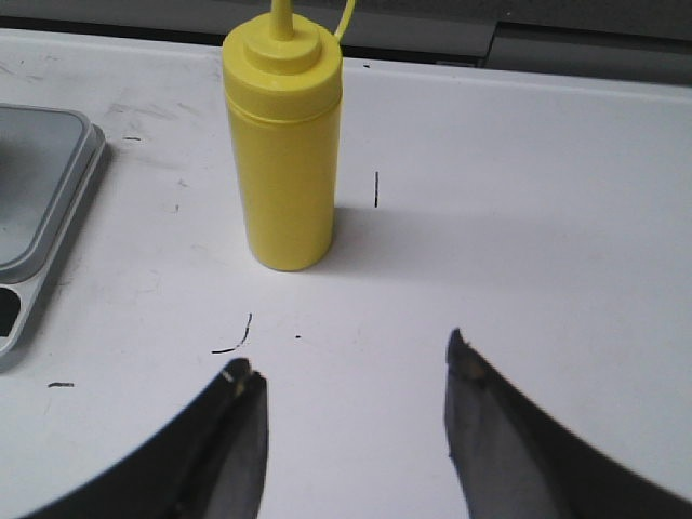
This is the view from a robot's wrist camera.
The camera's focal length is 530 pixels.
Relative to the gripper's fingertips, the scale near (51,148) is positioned 21.5 cm left, 0.2 cm up and 28.7 cm forward.
